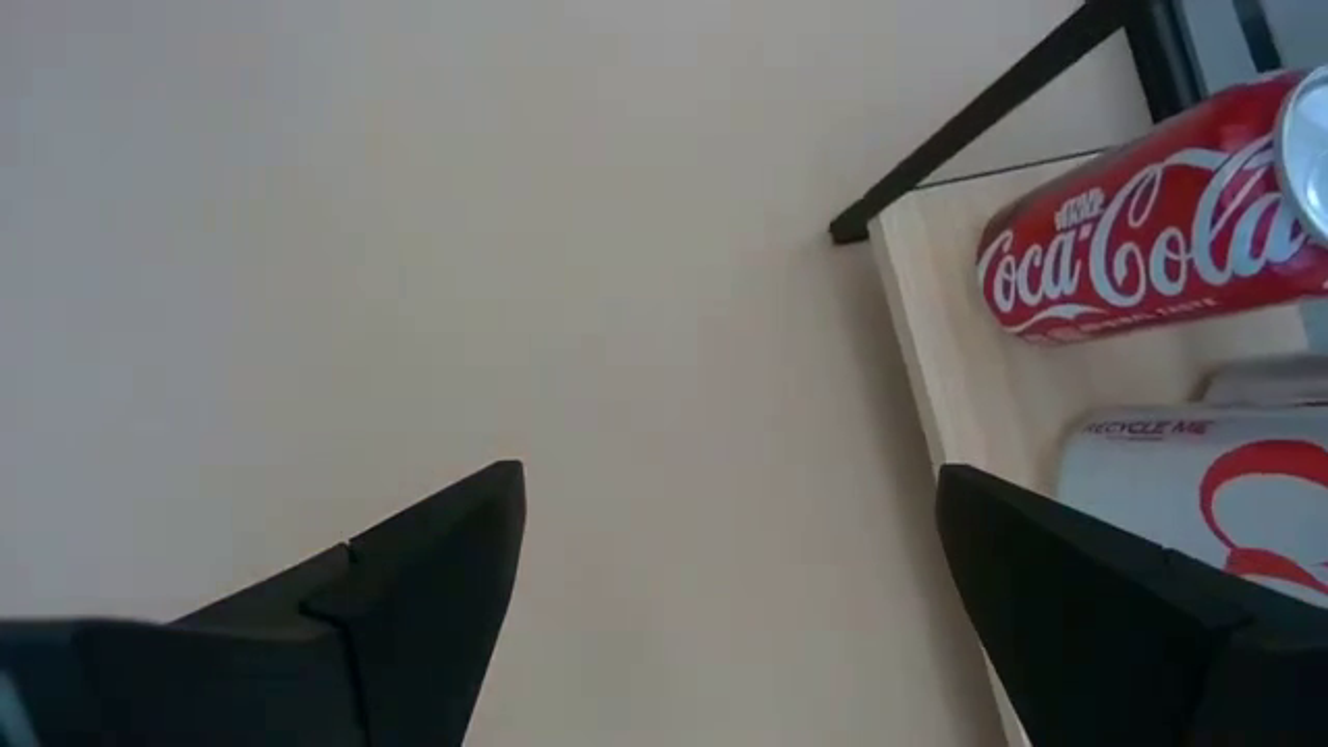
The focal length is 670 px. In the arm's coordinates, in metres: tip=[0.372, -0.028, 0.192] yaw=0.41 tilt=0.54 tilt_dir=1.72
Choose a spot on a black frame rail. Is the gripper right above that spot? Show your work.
Black frame rail: at (938, 148)
Going straight down, the gripper lands at: (626, 489)
Error right in the picture ≈ 0.099 m
Error up in the picture ≈ 0.118 m
Picture right, in the arm's axes = (cos(yaw), sin(yaw)) = (cos(0.41), sin(0.41)) = (0.917, 0.399)
Picture up, in the arm's axes = (-sin(yaw), cos(yaw)) = (-0.399, 0.917)
Move = error right · picture right + error up · picture up = 0.099 · (0.917, 0.399) + 0.118 · (-0.399, 0.917) = (0.044, 0.148) m
Goal = tip + move = (0.372, -0.028) + (0.044, 0.148) = (0.416, 0.120) m
Distance to move = √(0.044² + 0.148²) = 0.154 m
Lined up (within 0.02 m)? 0.154 ≥ 0.02, so no
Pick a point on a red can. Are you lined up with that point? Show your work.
Red can: at (1173, 235)
Going straight down, the gripper lands at: (626, 489)
Error right in the picture ≈ 0.144 m
Error up in the picture ≈ 0.074 m
Picture right, in the arm's axes = (cos(yaw), sin(yaw)) = (cos(0.41), sin(0.41)) = (0.917, 0.399)
Picture up, in the arm's axes = (-sin(yaw), cos(yaw)) = (-0.399, 0.917)
Move = error right · picture right + error up · picture up = 0.144 · (0.917, 0.399) + 0.074 · (-0.399, 0.917) = (0.103, 0.125) m
Goal = tip + move = (0.372, -0.028) + (0.103, 0.125) = (0.475, 0.097) m
Distance to move = √(0.103² + 0.125²) = 0.162 m
Lined up (within 0.02 m)? 0.162 ≥ 0.02, so no
